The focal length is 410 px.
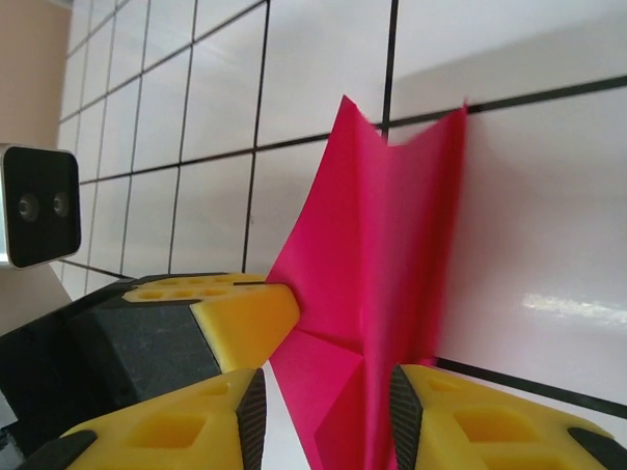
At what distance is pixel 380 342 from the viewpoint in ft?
0.525

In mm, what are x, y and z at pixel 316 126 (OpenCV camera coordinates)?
(1, -59, 221)

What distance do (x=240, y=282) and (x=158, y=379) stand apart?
1.83 inches

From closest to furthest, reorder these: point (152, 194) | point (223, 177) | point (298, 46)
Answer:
point (298, 46) < point (223, 177) < point (152, 194)

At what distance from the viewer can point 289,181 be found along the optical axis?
0.233 meters

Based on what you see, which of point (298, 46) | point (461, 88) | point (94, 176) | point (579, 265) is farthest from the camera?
point (94, 176)

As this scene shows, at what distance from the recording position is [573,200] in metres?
0.132

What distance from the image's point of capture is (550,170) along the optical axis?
0.451 ft

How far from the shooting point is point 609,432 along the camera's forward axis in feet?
0.393

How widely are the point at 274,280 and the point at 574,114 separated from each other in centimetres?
12.2

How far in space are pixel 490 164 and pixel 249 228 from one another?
0.150 meters

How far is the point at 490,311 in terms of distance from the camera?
14.8 cm

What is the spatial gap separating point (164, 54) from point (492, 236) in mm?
341

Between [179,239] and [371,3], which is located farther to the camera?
[179,239]

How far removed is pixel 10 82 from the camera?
0.612m

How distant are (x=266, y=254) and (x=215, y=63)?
0.521ft

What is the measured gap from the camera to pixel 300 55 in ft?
0.773

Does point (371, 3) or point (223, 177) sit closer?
point (371, 3)

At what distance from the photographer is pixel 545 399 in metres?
0.132

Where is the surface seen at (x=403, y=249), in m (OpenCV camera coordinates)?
(0.034, 0.006, 0.157)

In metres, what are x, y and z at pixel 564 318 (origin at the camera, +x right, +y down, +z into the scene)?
(0.081, 0.027, 0.131)

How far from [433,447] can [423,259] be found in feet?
0.340
